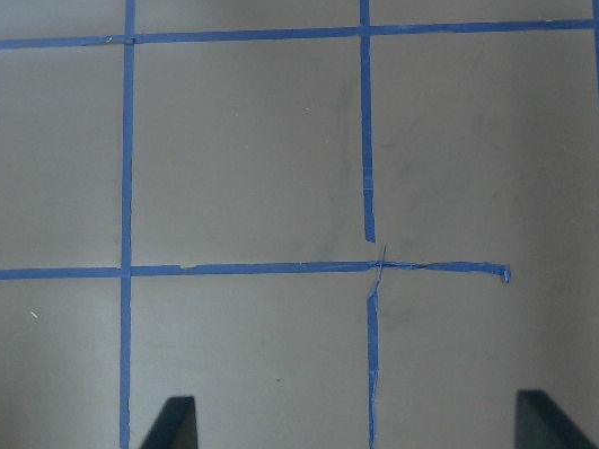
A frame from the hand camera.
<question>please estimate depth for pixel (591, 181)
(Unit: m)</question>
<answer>0.509</answer>
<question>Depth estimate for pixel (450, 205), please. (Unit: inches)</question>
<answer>20.3</answer>
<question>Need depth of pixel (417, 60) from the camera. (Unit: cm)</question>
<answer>52.6</answer>
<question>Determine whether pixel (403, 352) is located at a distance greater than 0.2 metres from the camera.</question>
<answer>yes</answer>
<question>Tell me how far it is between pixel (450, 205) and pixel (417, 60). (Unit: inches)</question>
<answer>6.0</answer>
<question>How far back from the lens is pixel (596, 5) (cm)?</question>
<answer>51.9</answer>
